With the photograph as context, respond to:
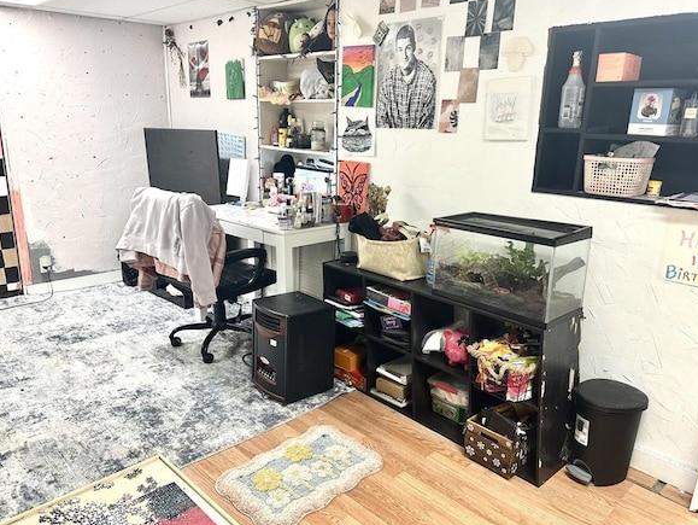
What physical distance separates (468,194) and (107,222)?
325 cm

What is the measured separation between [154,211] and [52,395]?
109 centimetres

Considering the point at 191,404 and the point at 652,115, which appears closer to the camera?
the point at 652,115

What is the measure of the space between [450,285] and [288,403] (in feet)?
3.33

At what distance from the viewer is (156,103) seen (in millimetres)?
4669

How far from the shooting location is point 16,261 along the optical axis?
4.25 m

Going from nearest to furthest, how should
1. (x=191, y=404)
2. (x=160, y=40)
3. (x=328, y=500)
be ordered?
(x=328, y=500)
(x=191, y=404)
(x=160, y=40)

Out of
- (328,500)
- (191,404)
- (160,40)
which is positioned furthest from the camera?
(160,40)

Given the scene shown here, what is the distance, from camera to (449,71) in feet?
8.81

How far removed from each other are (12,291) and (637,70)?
14.7ft

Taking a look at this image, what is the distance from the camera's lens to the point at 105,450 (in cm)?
235

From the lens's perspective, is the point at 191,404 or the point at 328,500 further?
the point at 191,404

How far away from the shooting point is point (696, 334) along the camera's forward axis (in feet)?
6.88

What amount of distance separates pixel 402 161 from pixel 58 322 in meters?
2.64

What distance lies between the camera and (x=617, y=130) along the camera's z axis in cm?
229

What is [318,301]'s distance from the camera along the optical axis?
2.87 m

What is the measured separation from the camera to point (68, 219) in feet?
14.4

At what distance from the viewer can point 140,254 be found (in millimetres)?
3213

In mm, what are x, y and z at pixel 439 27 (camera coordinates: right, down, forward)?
(449, -1168, 2685)

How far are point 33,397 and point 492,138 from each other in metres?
2.63

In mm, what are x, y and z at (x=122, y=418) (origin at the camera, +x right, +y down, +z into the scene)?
(-1089, 747, 2603)

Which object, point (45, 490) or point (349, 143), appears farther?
point (349, 143)

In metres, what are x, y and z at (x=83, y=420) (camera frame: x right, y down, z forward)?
(-1.26, 0.75, 2.58)
